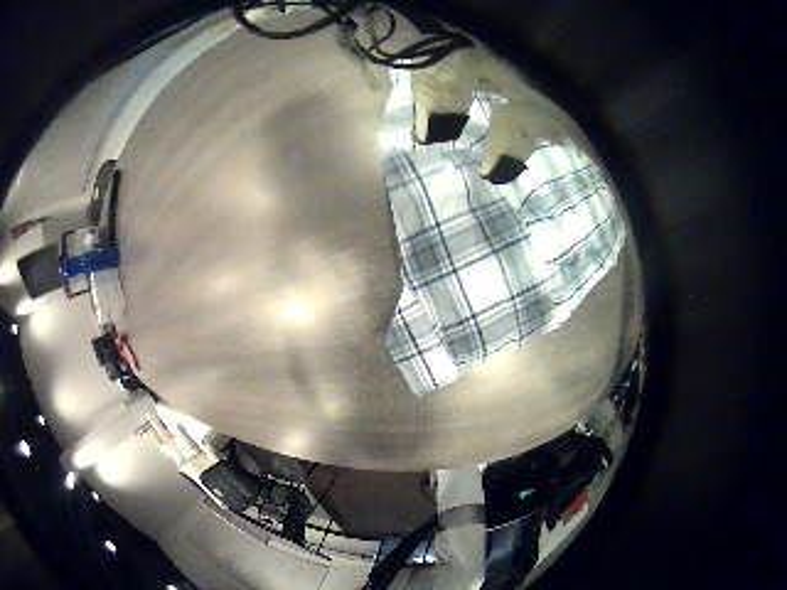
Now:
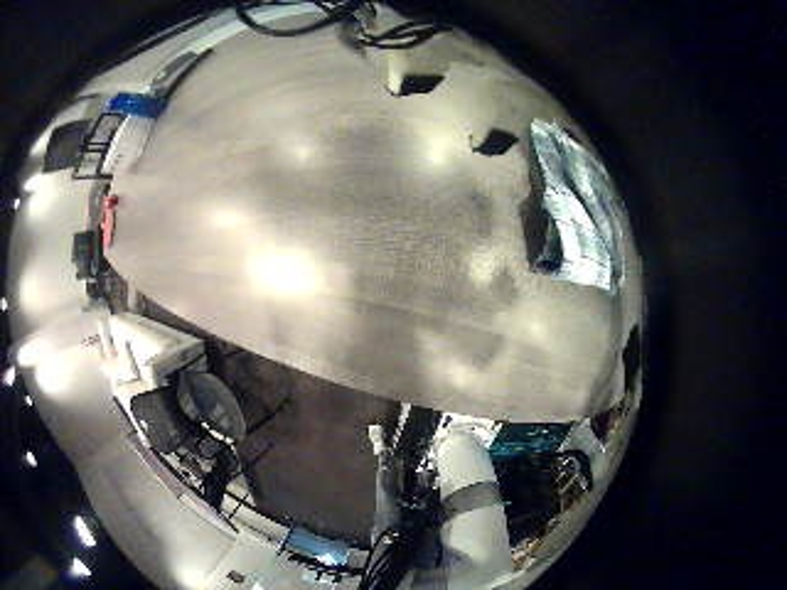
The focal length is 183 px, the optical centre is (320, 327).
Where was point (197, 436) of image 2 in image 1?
[267, 487]
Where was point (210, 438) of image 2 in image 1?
[278, 486]
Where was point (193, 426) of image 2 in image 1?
[260, 480]
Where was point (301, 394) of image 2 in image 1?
hidden
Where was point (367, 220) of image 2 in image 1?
[295, 384]
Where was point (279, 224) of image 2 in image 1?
[249, 388]
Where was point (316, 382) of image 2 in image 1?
hidden
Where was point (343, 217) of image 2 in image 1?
[281, 384]
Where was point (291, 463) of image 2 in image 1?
[360, 485]
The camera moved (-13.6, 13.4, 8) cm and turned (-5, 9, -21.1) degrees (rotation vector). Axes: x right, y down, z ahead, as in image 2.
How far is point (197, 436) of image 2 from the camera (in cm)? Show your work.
In image 1: (267, 487)
Lens distortion: too large to triangulate
Estimated depth ~ 101.9 cm
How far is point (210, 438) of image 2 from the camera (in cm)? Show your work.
In image 1: (278, 486)
Lens distortion: too large to triangulate
Estimated depth ~ 108.9 cm
